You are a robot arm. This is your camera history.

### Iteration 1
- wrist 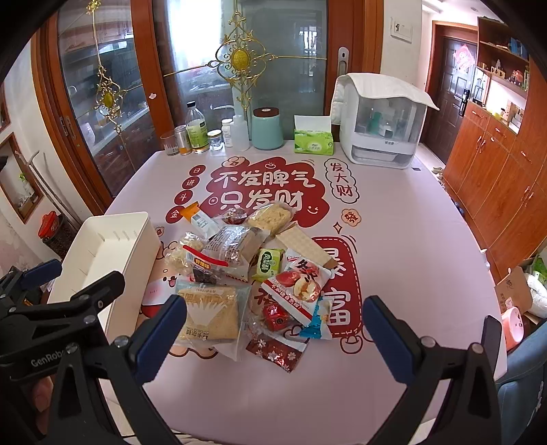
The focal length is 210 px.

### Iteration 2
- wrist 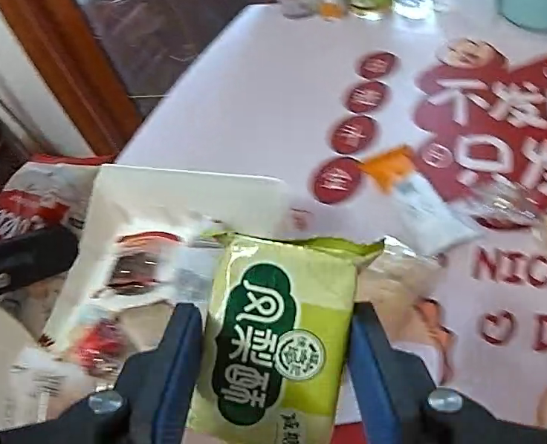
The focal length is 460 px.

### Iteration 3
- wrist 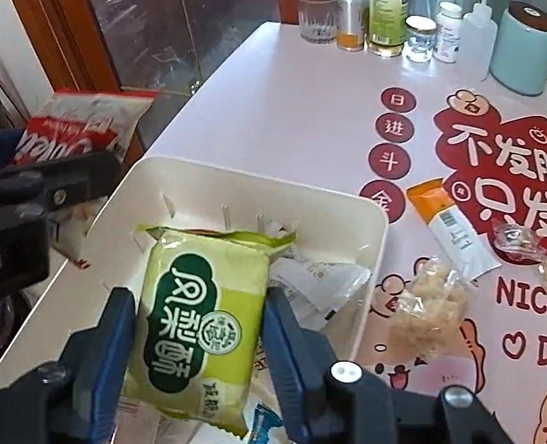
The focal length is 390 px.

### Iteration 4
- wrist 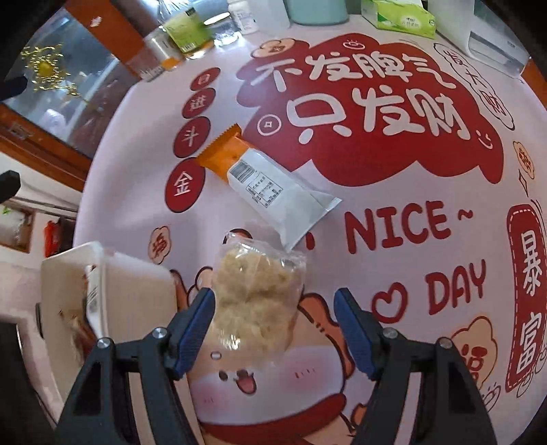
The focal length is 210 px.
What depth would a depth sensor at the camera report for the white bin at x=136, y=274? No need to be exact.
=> about 12 centimeters
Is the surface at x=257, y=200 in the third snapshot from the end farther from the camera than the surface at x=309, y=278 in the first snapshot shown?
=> yes
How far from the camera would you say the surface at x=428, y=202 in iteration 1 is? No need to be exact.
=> about 50 centimeters
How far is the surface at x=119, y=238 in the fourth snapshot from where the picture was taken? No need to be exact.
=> about 21 centimeters
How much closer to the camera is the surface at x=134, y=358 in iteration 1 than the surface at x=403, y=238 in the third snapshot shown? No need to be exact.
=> 34 centimeters
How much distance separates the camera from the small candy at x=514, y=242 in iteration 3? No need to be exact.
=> about 34 centimeters
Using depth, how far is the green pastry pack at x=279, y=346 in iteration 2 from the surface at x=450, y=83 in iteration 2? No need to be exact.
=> about 48 centimeters
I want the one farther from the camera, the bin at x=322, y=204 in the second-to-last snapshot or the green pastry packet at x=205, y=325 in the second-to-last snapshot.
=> the bin
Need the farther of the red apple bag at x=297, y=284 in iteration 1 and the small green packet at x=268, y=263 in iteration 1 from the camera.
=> the small green packet
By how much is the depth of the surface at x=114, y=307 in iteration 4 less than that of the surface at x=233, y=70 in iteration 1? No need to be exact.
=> 45 centimeters
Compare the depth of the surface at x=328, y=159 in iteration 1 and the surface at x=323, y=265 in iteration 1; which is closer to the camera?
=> the surface at x=323, y=265 in iteration 1
